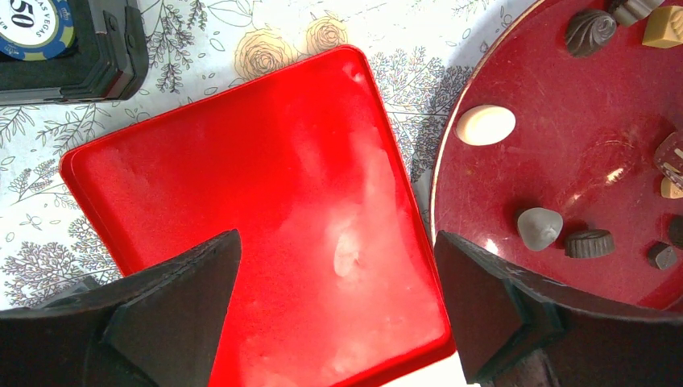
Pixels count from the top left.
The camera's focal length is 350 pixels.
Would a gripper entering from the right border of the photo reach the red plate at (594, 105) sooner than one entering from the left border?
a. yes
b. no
a

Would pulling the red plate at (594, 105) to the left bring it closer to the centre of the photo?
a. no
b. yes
b

